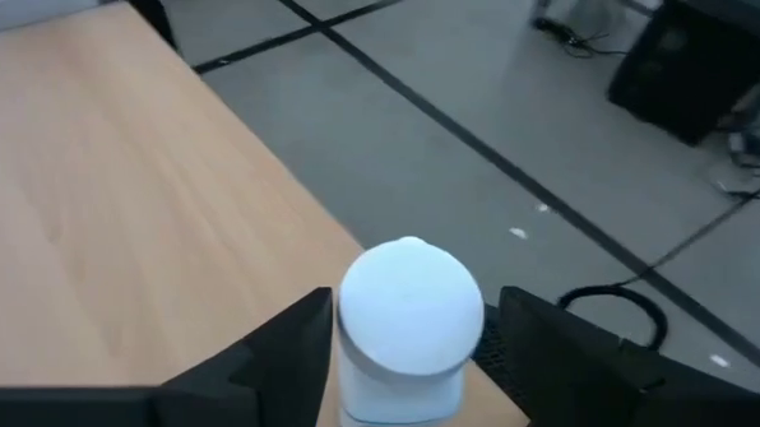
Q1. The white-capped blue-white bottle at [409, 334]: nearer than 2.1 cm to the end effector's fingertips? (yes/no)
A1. Yes

